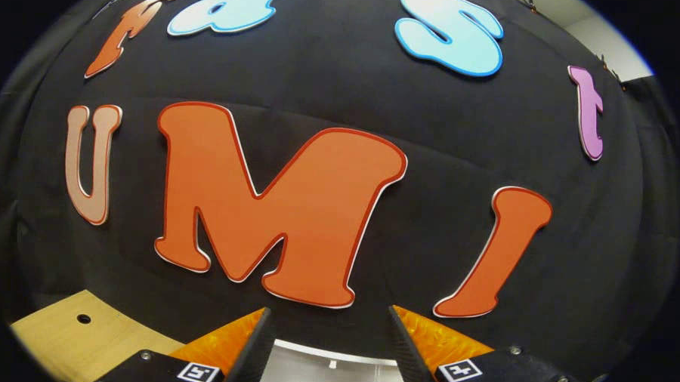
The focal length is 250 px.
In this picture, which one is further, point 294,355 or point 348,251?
point 294,355

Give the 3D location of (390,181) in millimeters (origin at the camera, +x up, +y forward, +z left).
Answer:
(13, 281, -59)

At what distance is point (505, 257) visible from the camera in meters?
0.316

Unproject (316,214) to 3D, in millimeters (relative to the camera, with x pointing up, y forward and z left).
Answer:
(-32, 285, 27)

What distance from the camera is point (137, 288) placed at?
326 mm

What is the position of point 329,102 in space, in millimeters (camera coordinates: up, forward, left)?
(118, 266, 12)

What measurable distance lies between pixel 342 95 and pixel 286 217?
6.99 inches

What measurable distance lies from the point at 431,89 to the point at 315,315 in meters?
0.398

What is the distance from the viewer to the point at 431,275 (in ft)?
1.039

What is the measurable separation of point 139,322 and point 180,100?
59.9 cm

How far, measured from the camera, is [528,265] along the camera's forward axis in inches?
12.74

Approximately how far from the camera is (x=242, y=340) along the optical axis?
0.092m

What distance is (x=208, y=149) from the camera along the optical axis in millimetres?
267

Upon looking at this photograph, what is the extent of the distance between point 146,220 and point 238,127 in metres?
0.229

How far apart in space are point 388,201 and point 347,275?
0.126 metres

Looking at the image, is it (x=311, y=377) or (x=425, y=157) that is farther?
(x=311, y=377)

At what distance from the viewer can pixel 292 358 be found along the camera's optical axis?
0.352 meters

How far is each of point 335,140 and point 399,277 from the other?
0.743 ft

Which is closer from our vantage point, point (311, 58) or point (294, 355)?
point (311, 58)

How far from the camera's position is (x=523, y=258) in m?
0.320

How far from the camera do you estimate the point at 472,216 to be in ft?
0.978
